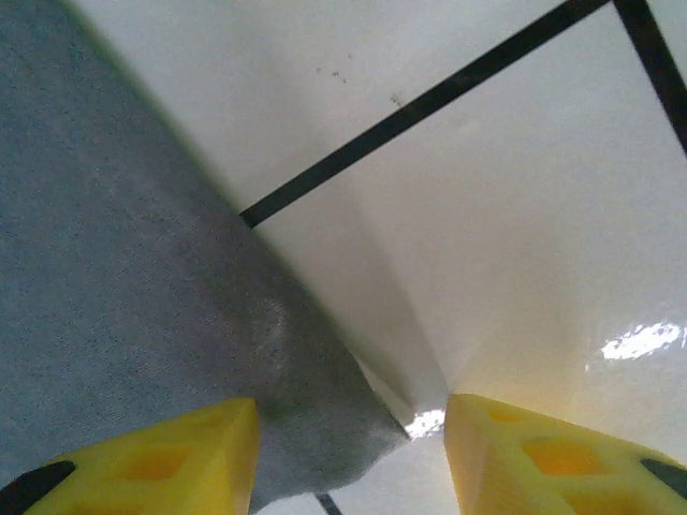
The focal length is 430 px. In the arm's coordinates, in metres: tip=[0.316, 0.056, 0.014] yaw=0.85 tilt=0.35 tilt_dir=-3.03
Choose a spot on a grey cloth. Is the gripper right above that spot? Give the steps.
Grey cloth: pixel (148, 311)
Where the gripper would land: (352, 418)
Gap right in the picture: about -0.039 m
Gap up in the picture: about 0.027 m
Picture right, in the arm's axes = (cos(yaw), sin(yaw)) = (cos(0.85), sin(0.85)) = (0.660, 0.751)
Picture up, in the arm's axes = (-sin(yaw), cos(yaw)) = (-0.751, 0.660)
Move = gap right * picture right + gap up * picture up = -0.039 * (0.660, 0.751) + 0.027 * (-0.751, 0.660) = (-0.046, -0.011) m
Target = tip + move = (0.316, 0.056) + (-0.046, -0.011) = (0.270, 0.045) m
Length of the move = sqrt((-0.046)^2 + (-0.011)^2) = 0.047 m
Lined up (within 0.02 m)? 0.047 >= 0.02, so no
